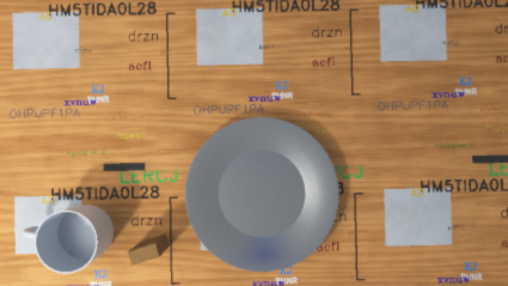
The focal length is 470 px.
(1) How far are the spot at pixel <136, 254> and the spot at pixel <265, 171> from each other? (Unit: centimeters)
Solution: About 23.2cm
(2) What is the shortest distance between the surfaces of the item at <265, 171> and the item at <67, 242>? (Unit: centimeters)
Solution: About 12.4cm
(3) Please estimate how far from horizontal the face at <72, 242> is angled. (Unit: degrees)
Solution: About 0°
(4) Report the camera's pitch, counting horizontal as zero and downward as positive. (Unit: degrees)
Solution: About 89°
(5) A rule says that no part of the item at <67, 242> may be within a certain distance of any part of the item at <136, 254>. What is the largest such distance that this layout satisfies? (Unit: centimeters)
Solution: About 4.4cm
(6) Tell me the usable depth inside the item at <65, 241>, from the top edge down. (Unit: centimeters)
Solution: About 7.3cm
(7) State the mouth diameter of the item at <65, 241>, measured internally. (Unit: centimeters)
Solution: About 8.7cm
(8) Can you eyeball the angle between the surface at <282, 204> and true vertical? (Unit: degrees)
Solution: About 90°
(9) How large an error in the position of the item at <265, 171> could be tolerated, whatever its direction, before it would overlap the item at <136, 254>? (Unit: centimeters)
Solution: About 4.6cm
